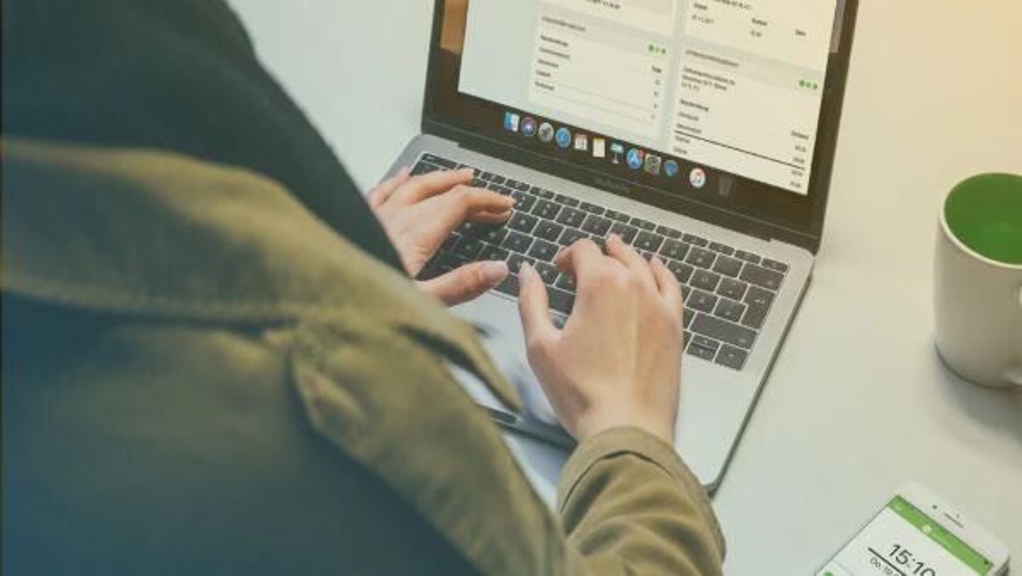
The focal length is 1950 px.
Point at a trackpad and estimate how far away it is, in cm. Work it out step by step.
Position in the image: (508, 350)
Edge pixels: (479, 299), (549, 423)
Apparent span = sqrt((549 - 479)^2 + (423 - 299)^2) = 142 px
Actual span ≈ 9.0 cm
Distance from the camera = focal length * actual span / apparent span = 1950 * 9.0 / 142 = 123.6 cm
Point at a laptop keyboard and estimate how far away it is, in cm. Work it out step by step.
Position in the image: (566, 218)
Edge pixels: (413, 174), (767, 307)
Apparent span = sqrt((767 - 413)^2 + (307 - 174)^2) = 378 px
Actual span ≈ 24.6 cm
Distance from the camera = focal length * actual span / apparent span = 1950 * 24.6 / 378 = 126.9 cm
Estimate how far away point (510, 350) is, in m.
1.23
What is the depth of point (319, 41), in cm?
146.3
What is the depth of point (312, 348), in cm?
73.5
